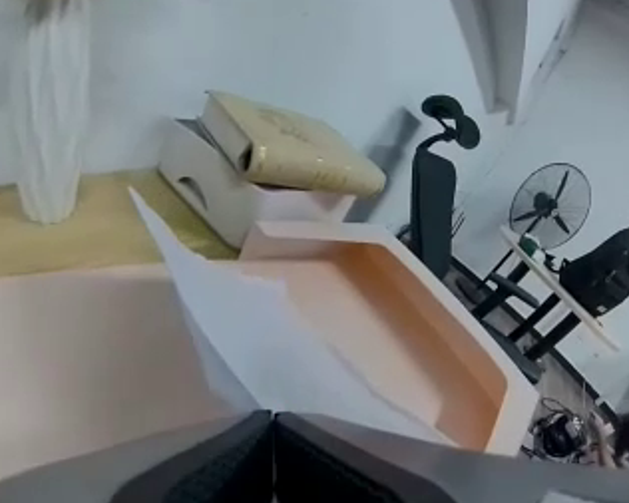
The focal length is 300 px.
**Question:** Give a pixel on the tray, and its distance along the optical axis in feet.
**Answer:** <32, 358>, 0.5 feet

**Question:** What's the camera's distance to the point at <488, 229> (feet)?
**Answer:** Roughly 8.8 feet

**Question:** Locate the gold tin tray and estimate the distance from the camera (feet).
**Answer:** Not visible

